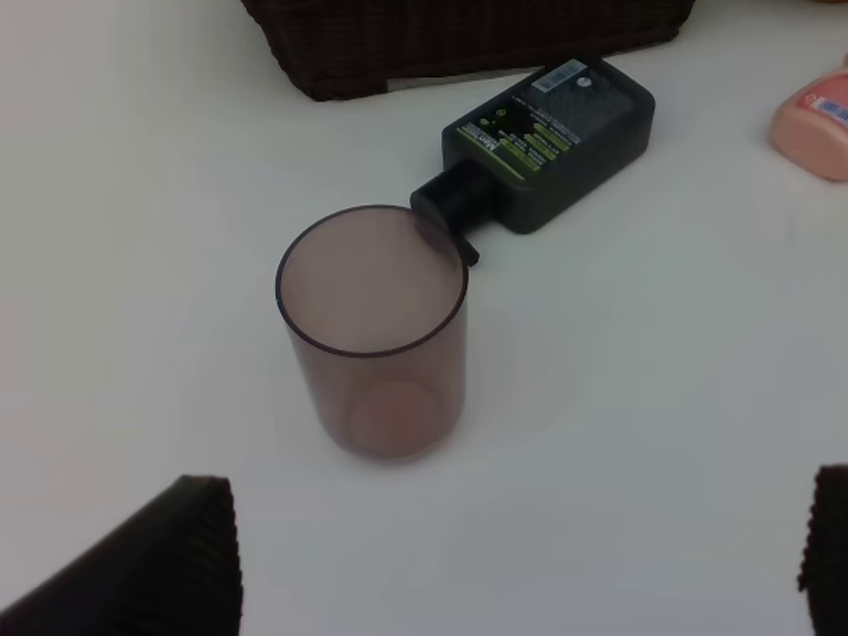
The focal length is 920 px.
**Question:** Is the gripper misaligned with the dark basket seen at (459,12) by more than 0.41 inches? Return JSON.
**Answer:** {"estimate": true}

**Question:** gripper needs to line up with the dark bottle seen at (547,143) — move left or right? Return JSON.
**Answer:** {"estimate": "right"}

**Question:** can you tell me if the dark bottle seen at (547,143) is down or up from the dark basket seen at (459,12) in the picture? Return JSON.
**Answer:** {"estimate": "down"}

